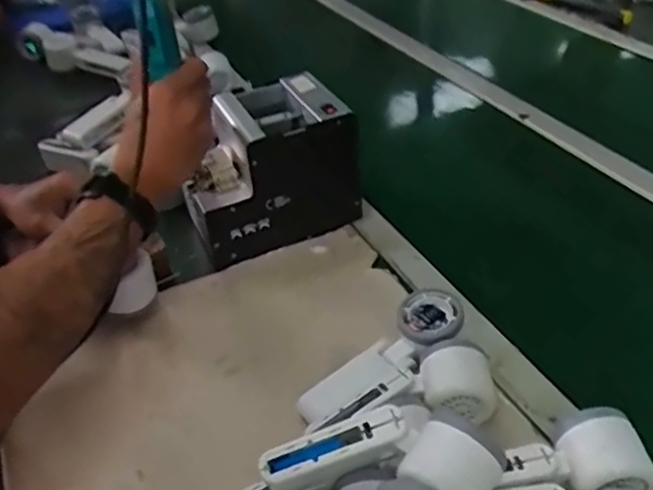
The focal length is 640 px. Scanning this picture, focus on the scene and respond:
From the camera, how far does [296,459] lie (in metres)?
0.43

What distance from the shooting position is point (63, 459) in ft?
1.71

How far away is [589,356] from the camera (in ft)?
4.20

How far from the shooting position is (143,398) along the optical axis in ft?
1.83

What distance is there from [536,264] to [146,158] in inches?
36.03

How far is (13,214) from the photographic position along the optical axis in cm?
63.5

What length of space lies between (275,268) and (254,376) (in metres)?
0.14

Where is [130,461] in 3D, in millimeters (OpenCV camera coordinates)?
(-157, 173, 512)

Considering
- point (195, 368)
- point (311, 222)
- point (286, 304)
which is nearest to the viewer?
point (195, 368)

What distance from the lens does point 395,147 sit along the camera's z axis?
5.125 ft

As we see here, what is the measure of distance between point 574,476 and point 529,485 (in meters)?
0.04

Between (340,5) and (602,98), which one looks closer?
(340,5)

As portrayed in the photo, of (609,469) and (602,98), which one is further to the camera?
(602,98)

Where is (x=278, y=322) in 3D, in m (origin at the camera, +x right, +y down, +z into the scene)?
(-0.047, 0.075, 0.623)

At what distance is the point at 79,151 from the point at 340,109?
335mm

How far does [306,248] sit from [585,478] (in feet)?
1.20

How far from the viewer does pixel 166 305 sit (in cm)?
62.8

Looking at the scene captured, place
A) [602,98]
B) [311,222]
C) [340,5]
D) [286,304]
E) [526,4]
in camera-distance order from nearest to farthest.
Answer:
1. [286,304]
2. [311,222]
3. [526,4]
4. [340,5]
5. [602,98]

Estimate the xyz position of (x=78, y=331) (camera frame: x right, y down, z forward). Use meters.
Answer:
(-0.201, 0.070, 0.520)

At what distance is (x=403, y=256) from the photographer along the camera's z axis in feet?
2.29

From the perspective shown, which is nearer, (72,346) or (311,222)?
(72,346)

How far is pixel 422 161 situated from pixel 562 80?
2.554 feet

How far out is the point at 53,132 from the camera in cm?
82.7
